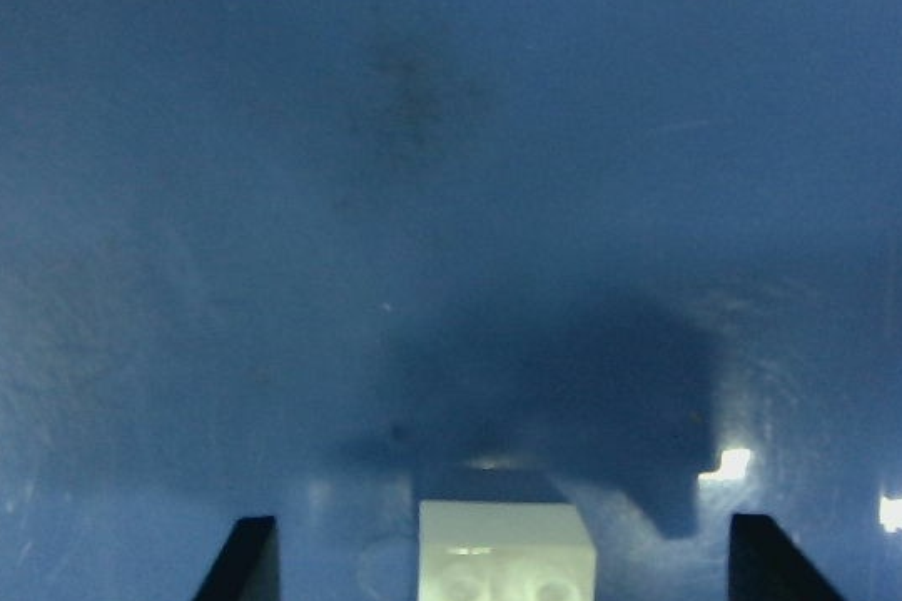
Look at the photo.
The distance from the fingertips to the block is 0.008 m.
